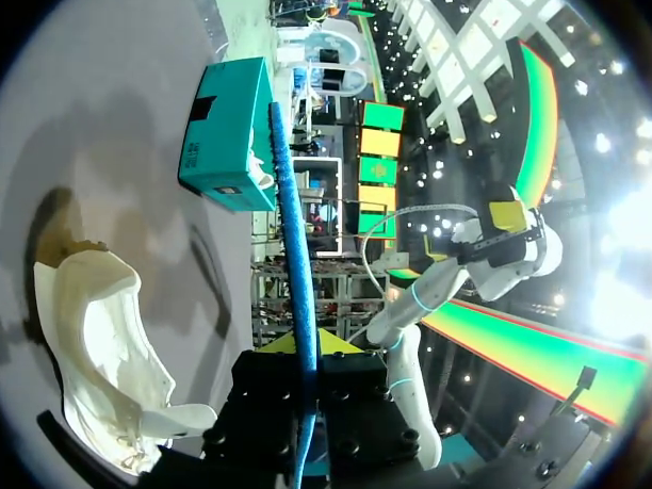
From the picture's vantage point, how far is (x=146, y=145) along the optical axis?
22.9cm

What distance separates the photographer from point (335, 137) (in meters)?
6.391

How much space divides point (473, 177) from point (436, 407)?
5683mm

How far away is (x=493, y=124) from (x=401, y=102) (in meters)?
3.826

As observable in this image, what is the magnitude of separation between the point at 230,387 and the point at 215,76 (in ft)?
2.810

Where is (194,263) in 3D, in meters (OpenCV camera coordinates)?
(-0.280, 0.040, 0.421)

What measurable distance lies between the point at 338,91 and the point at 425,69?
273.7 centimetres

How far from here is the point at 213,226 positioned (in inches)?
20.73

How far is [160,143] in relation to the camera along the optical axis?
10.38 inches

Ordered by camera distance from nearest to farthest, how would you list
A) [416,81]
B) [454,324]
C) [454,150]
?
[454,324], [454,150], [416,81]

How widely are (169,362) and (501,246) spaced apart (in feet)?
1.746

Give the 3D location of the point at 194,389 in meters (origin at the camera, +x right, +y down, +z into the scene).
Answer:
(-0.278, 0.307, 0.344)

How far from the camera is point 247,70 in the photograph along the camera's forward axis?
0.352 m

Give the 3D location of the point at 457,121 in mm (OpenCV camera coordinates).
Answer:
(3044, -2833, 3989)

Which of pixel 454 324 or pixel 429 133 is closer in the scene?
pixel 454 324

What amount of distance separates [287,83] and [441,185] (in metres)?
4.732

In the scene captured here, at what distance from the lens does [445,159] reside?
489.2cm

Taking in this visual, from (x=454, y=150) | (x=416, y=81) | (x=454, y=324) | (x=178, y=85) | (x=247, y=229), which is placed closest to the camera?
(x=178, y=85)

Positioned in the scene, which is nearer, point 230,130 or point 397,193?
point 230,130

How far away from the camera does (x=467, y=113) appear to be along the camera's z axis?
3827 mm

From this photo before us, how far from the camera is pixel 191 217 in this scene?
0.403m

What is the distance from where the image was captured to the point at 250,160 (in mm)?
506

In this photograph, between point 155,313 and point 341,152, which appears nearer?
point 155,313
